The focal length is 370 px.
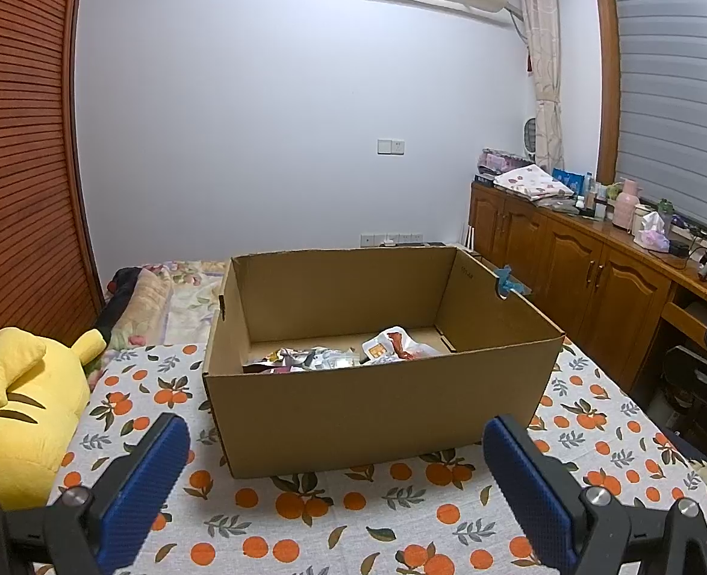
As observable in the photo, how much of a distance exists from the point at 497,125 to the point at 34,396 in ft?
8.662

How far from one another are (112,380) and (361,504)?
1.120ft

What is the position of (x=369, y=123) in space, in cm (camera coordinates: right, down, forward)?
(10.0, -96.6, 203.1)

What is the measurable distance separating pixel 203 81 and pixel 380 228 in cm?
140.7

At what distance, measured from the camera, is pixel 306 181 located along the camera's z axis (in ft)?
6.889

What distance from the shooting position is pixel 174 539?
0.715 feet

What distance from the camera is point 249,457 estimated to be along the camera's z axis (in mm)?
274

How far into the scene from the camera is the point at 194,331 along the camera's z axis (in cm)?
98.4

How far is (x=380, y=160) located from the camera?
7.052ft

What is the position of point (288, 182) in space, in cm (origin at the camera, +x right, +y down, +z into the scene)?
(-37.4, -61.4, 207.4)

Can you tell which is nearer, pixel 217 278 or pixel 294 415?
pixel 294 415

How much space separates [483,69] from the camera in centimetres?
200.6

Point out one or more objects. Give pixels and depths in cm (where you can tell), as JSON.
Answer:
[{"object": "yellow plush toy", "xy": [20, 412]}, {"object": "open cardboard box", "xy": [376, 412], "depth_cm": 27.5}, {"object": "bedspread", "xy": [340, 562], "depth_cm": 21.9}]

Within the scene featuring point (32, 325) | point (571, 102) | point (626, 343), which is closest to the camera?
point (32, 325)

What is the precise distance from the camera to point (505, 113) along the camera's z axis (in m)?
2.162

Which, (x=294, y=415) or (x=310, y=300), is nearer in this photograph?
(x=294, y=415)

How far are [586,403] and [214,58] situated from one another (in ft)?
7.084

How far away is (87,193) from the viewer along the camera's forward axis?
1745 millimetres
